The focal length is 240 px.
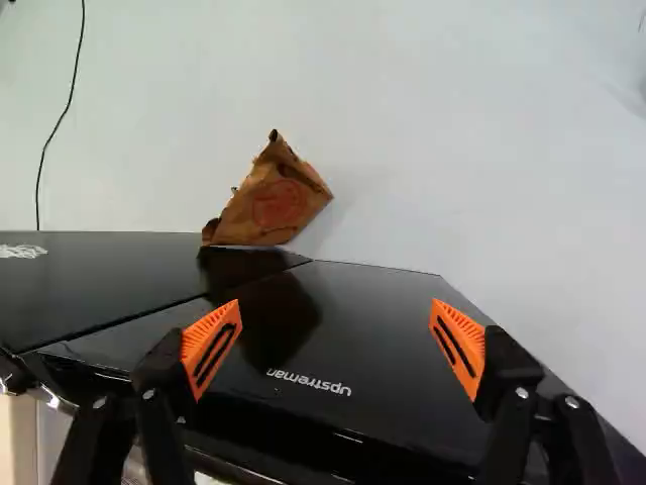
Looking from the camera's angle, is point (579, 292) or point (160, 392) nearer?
point (160, 392)

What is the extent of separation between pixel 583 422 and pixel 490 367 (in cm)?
3.6

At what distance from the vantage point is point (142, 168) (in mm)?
1173

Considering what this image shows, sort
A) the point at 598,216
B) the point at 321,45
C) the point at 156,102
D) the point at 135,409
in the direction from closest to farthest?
1. the point at 135,409
2. the point at 598,216
3. the point at 321,45
4. the point at 156,102

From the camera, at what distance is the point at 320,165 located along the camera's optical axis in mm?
947

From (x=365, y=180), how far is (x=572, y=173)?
0.658m

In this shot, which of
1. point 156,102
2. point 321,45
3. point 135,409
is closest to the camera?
point 135,409

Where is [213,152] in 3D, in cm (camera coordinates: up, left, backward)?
(44.7, 53.1, -107.0)

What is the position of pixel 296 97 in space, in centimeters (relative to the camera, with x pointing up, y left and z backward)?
(61.7, 14.6, -95.7)

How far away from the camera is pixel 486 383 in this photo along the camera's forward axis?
0.115 m

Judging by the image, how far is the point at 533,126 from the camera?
0.771 meters

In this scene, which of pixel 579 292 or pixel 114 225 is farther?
pixel 114 225

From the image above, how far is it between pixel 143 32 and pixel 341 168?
1.229m

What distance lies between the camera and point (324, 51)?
91.9 centimetres

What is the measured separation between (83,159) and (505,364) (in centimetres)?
193.1

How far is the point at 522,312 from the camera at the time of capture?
0.802 metres

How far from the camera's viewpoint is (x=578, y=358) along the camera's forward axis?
769mm

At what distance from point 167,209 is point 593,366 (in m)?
1.782

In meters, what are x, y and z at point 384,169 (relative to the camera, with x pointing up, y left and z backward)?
(0.307, -0.188, -0.890)

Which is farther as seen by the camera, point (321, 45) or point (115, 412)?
point (321, 45)

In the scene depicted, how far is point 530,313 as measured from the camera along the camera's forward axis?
2.615 ft

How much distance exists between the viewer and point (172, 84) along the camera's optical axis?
110.4cm

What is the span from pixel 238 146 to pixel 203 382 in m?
1.099
